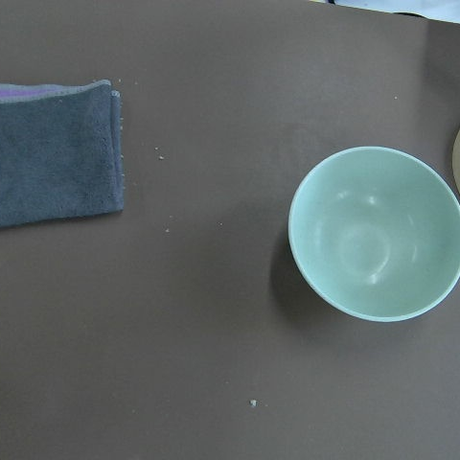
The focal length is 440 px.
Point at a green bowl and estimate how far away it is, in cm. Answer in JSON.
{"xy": [379, 239], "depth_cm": 37.3}
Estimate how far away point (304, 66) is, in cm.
42.6
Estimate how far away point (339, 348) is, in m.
0.361
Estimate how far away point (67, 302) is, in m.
0.359
